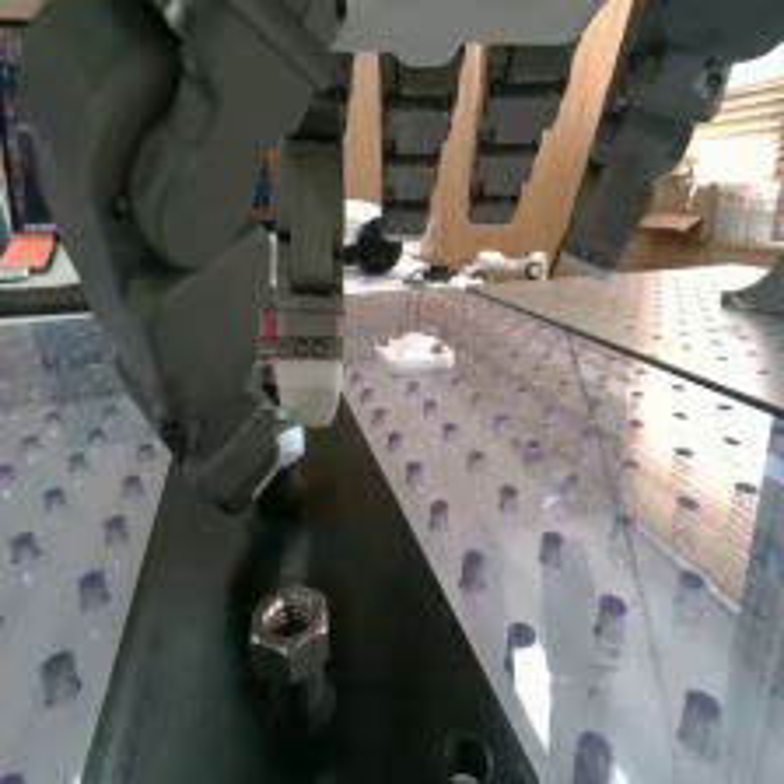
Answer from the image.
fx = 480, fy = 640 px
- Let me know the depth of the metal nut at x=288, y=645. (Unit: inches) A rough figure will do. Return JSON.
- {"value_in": 3}
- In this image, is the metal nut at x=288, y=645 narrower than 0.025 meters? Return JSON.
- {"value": true}
